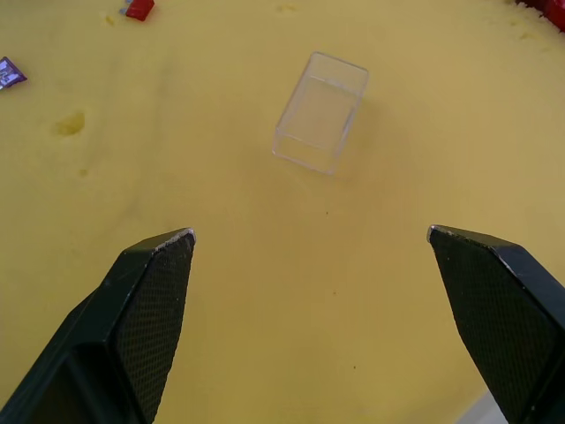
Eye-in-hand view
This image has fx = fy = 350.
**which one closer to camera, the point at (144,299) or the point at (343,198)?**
the point at (144,299)

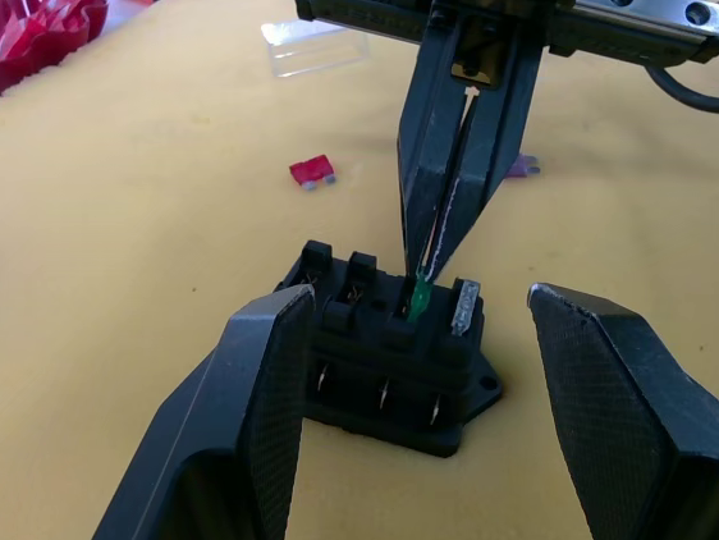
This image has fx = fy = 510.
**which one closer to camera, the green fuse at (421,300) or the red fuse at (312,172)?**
the green fuse

